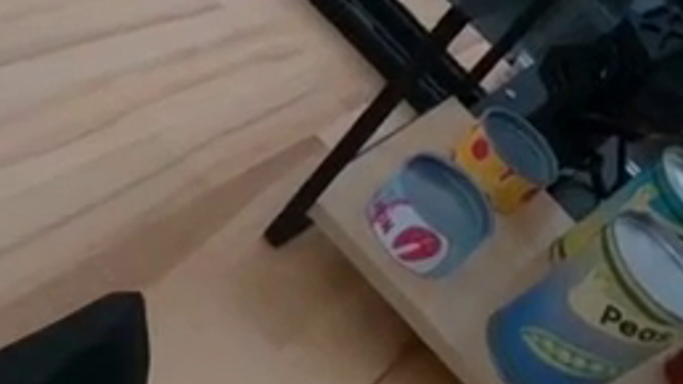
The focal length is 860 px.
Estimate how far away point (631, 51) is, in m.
0.564
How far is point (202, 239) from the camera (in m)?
0.458
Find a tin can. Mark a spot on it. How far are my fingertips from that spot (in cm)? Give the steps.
Where the fingertips would meet: at (458, 340), depth ≈ 11.0 cm
Tin can: at (506, 154), depth ≈ 54.5 cm
Ahead = object depth - fingertip depth = 54.5 - 11.0 = 43.5 cm
Right of the fingertips ≈ 7.1 cm
Down from the fingertips ≈ -4.2 cm
Straight-line distance = sqrt(ahead^2 + right^2 + down^2) = sqrt(43.5^2 + 7.1^2 + (-4.2)^2) = 44.3 cm
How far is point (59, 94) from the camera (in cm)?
46.4
